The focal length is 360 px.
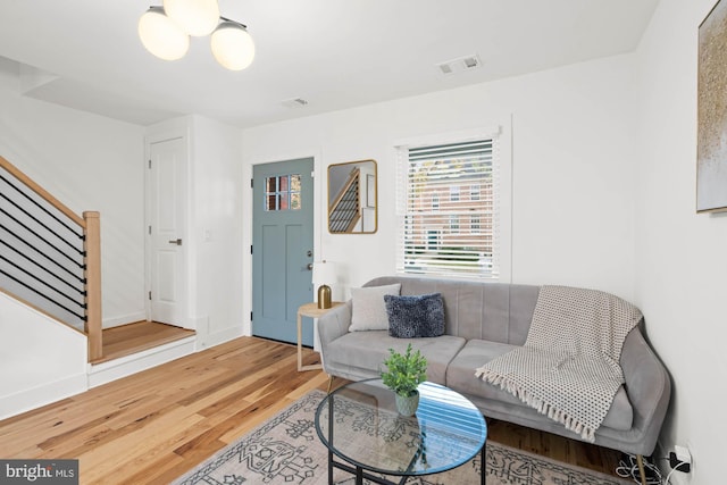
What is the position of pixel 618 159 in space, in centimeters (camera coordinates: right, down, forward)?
(177, -58, 248)

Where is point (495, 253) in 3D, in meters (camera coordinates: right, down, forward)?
(1.08, 0.09, 2.92)

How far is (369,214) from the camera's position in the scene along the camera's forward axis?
11.3 feet

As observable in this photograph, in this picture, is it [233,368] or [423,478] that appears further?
[233,368]

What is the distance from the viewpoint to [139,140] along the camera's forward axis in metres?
4.19

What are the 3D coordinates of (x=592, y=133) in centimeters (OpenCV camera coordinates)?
(163, -78, 255)

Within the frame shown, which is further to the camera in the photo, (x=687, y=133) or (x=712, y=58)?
(x=687, y=133)

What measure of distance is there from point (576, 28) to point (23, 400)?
4.39 meters

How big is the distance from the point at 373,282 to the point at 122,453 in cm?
208

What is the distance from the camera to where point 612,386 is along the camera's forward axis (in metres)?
1.79

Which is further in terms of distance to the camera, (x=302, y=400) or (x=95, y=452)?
(x=302, y=400)

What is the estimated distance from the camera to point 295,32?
2.17 m

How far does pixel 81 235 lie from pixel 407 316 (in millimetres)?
2820

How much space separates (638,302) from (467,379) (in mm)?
1276

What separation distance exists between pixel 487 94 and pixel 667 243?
5.60 ft

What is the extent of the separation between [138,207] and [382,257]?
3010mm

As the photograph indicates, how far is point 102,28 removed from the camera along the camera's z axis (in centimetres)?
212

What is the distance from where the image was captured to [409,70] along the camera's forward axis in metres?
2.70

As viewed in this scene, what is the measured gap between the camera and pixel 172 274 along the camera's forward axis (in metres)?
3.97

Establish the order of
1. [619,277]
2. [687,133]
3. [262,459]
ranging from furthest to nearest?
[619,277] → [262,459] → [687,133]

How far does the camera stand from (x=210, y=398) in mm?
2699

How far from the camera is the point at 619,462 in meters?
1.93

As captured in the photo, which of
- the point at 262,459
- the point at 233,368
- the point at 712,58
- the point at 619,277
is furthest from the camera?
the point at 233,368
